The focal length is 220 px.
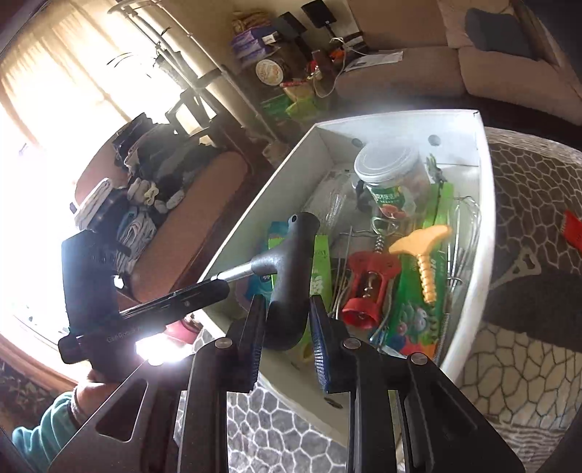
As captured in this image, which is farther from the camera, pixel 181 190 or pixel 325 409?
pixel 181 190

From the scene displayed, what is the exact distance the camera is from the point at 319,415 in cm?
12.6

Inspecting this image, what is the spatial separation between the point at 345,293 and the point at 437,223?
14.9 cm

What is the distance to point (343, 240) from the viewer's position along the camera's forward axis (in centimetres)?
30.2

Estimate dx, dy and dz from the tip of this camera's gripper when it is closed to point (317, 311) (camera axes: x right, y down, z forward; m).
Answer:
(0.014, -0.003, -0.026)

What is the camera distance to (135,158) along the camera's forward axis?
2.552ft

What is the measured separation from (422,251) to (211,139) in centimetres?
93.3

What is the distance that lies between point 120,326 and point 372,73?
3.602 feet

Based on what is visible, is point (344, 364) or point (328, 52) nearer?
point (344, 364)

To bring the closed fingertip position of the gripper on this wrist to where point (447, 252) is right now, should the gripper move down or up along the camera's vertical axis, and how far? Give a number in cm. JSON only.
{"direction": "up", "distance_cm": 2.4}

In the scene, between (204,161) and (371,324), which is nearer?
(371,324)

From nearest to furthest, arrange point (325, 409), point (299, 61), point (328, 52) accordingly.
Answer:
point (325, 409) < point (328, 52) < point (299, 61)

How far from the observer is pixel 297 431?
200 millimetres

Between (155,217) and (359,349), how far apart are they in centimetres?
92.0

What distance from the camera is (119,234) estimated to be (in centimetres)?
69.5

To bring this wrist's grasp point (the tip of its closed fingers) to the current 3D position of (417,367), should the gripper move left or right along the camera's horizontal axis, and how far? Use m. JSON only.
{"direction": "right", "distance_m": 0.045}

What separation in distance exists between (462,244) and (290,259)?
0.689 feet

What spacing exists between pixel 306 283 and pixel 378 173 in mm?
166

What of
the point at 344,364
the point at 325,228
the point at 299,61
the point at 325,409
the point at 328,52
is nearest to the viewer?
the point at 344,364

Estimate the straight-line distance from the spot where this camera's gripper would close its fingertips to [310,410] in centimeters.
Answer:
9.0

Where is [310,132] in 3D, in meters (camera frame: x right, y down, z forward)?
(0.045, -0.207, 0.388)

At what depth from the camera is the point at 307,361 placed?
24.1cm

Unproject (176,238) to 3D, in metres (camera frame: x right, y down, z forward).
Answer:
(-0.416, -0.013, 0.780)

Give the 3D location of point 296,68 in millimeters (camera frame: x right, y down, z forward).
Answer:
(74, -1267, 1276)

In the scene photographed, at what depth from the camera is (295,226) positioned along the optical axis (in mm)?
157

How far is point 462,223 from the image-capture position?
0.683 ft

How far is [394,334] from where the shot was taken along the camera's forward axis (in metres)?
0.179
